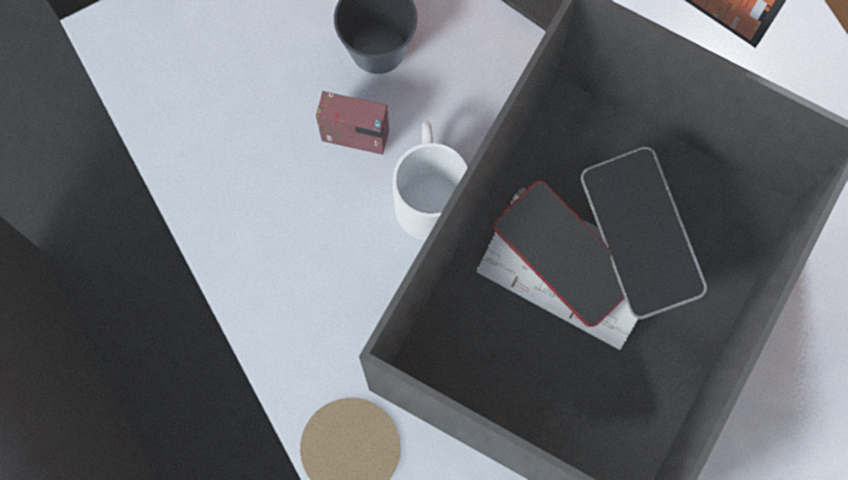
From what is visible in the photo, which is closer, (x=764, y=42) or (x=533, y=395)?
(x=533, y=395)

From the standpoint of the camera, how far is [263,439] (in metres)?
1.999

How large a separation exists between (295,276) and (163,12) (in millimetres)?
333

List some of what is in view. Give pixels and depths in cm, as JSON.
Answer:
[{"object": "coaster", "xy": [350, 442], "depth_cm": 133.3}, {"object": "box", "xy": [353, 122], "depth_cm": 133.2}]

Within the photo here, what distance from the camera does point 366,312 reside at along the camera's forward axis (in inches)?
53.93

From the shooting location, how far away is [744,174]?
1403 mm

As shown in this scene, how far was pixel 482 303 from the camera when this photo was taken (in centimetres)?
136.9

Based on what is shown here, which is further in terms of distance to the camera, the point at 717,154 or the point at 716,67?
the point at 717,154

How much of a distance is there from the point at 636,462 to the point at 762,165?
1.081 feet

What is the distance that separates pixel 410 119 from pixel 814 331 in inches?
18.75

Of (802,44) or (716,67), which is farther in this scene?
(802,44)

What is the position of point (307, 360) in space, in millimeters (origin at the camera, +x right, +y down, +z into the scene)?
(-119, 123, 1358)

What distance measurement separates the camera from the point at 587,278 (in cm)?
129.3

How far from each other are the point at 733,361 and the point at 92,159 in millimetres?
1227

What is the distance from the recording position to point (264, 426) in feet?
6.574

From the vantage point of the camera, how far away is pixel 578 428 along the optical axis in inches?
52.66

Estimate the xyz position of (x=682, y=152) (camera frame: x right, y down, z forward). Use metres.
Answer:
(0.275, -0.093, 1.409)

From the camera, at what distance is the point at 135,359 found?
79.88 inches
